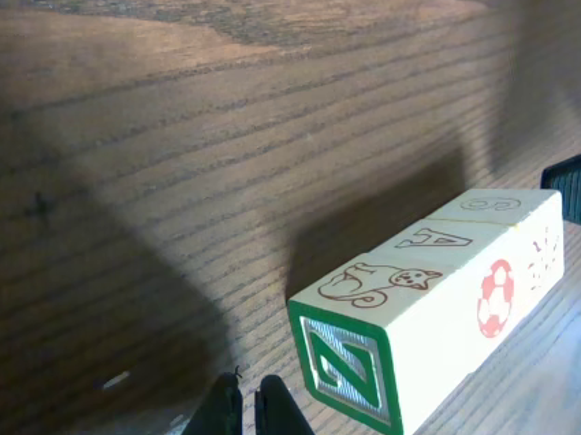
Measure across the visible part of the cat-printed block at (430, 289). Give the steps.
Actual size: about 3.8 cm
Edge pixels: (384, 243), (492, 351)
Apparent size = sqrt((492 - 384)^2 + (351 - 243)^2) = 153 px
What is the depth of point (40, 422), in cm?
7.8
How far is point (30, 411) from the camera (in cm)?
7.7
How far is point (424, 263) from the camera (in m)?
0.109
